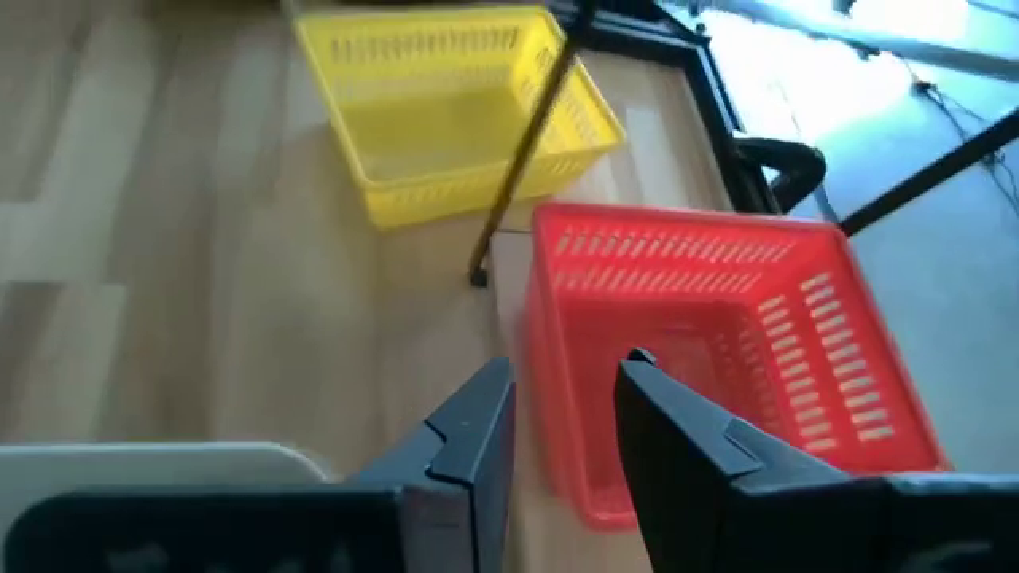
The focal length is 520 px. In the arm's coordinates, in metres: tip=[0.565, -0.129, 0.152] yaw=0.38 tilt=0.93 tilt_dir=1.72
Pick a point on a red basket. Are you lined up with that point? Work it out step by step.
Red basket: pixel (730, 292)
Spot straight below the gripper: (443, 493)
Error right in the picture ≈ 0.141 m
Error up in the picture ≈ 0.102 m
Picture right, in the arm's axes = (cos(yaw), sin(yaw)) = (cos(0.38), sin(0.38)) = (0.929, 0.371)
Picture up, in the arm's axes = (-sin(yaw), cos(yaw)) = (-0.371, 0.929)
Move = error right × picture right + error up × picture up = 0.141 × (0.929, 0.371) + 0.102 × (-0.371, 0.929) = (0.093, 0.147) m
New position = tip + move = (0.565, -0.129) + (0.093, 0.147) = (0.658, 0.018) m
Length of the move = √(0.093² + 0.147²) = 0.174 m
Lined up (within 0.02 m)? 0.174 ≥ 0.02, so no
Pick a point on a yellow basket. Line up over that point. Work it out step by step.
Yellow basket: pixel (430, 74)
Spot straight below the gripper: (443, 493)
Error right in the picture ≈ -0.032 m
Error up in the picture ≈ 0.253 m
Picture right, in the arm's axes = (cos(yaw), sin(yaw)) = (cos(0.38), sin(0.38)) = (0.929, 0.371)
Picture up, in the arm's axes = (-sin(yaw), cos(yaw)) = (-0.371, 0.929)
Move = error right × picture right + error up × picture up = -0.032 × (0.929, 0.371) + 0.253 × (-0.371, 0.929) = (-0.124, 0.223) m
New position = tip + move = (0.565, -0.129) + (-0.124, 0.223) = (0.441, 0.094) m
Length of the move = √((-0.124)² + 0.223²) = 0.255 m
Lined up to begin with (within 0.02 m)? 0.255 ≥ 0.02, so no
